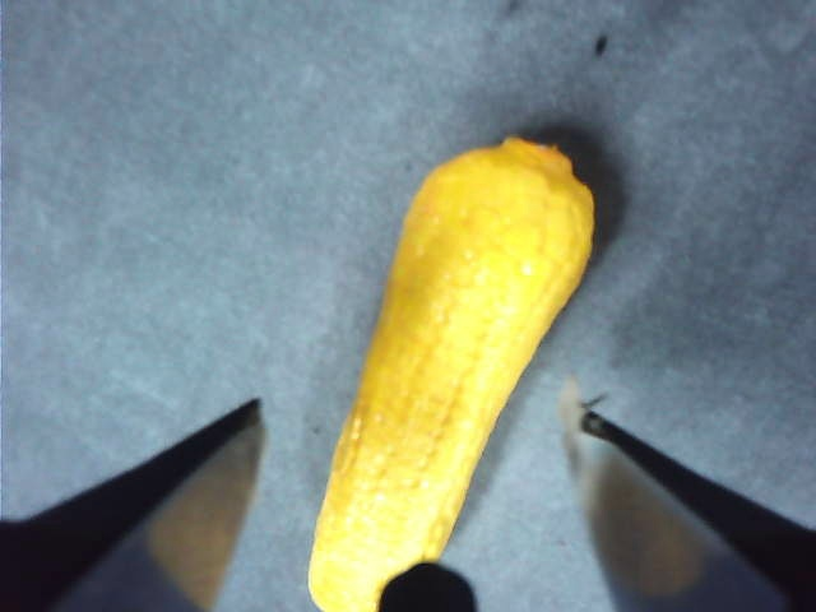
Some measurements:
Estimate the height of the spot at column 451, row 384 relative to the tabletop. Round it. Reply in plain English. Relative to the tabletop, the height of the spot at column 451, row 384 is 0.04m.
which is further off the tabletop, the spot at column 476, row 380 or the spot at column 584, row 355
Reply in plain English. Of the spot at column 476, row 380 and the spot at column 584, row 355, the spot at column 476, row 380 is higher.
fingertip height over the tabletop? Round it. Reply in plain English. The fingertips are 0.03m off the tabletop.
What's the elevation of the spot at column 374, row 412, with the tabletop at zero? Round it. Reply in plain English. Measured up from the tabletop, the spot at column 374, row 412 is at 0.03m.
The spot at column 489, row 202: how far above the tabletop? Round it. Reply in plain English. Measured up from the tabletop, the spot at column 489, row 202 is at 0.03m.
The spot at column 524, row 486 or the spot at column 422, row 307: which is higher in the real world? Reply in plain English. The one that's higher is the spot at column 422, row 307.
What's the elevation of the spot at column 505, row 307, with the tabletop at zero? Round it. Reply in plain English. The spot at column 505, row 307 is 0.04m above the tabletop.
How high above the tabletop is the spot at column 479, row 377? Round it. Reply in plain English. Relative to the tabletop, the height of the spot at column 479, row 377 is 0.03m.
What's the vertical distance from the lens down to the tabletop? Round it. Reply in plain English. The lens's height over the tabletop is 0.16m.
